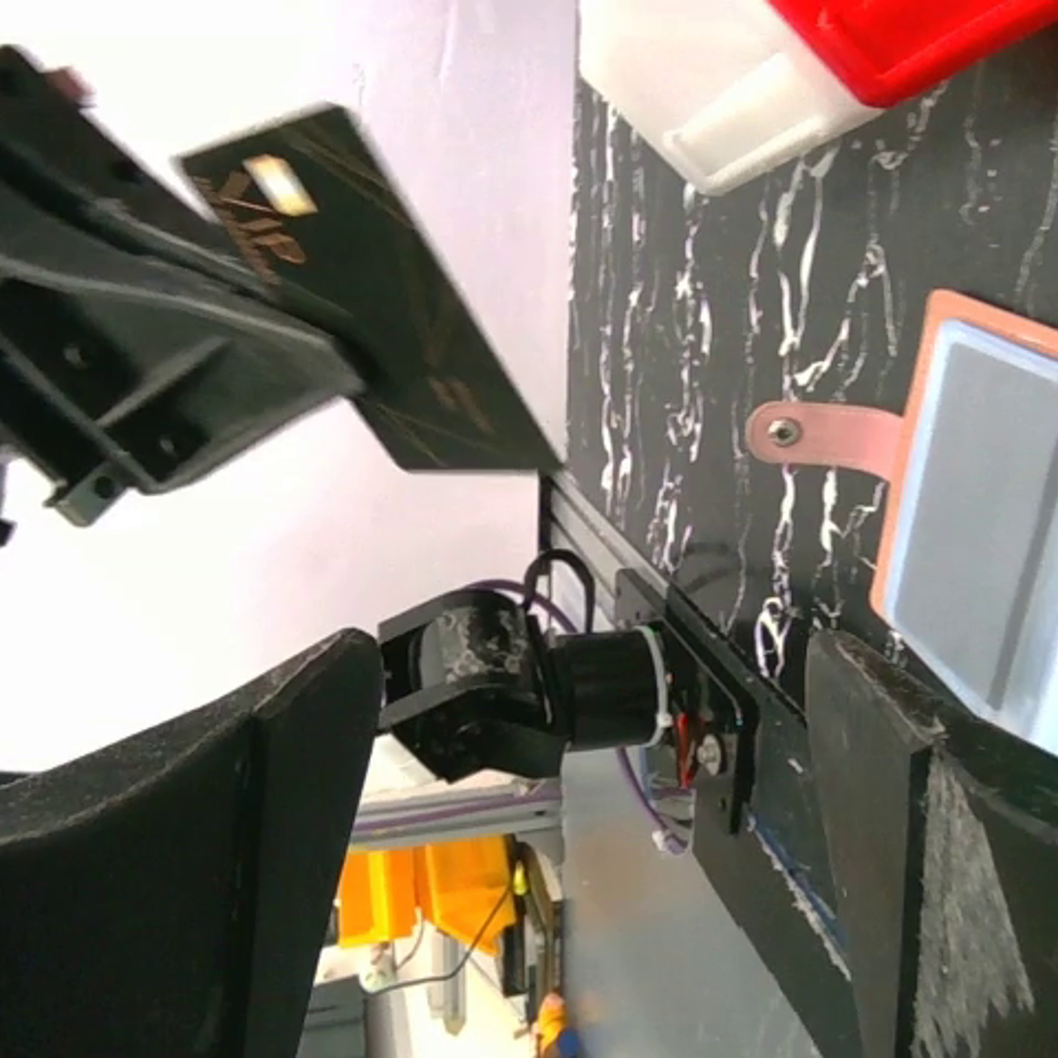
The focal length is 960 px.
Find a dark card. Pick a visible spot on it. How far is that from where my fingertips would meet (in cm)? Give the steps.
Where the fingertips would meet: pixel (585, 652), depth ≈ 14.9 cm
Dark card: pixel (373, 309), depth ≈ 19.6 cm
Ahead = object depth - fingertip depth = 19.6 - 14.9 = 4.7 cm
Right of the fingertips ≈ -4.6 cm
Down from the fingertips ≈ -6.5 cm
Total distance = √(ahead² + right² + down²) = √(4.7² + (-4.6)² + (-6.5)²) = 9.2 cm
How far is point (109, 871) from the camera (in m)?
0.072
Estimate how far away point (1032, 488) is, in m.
0.230
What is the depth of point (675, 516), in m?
0.508
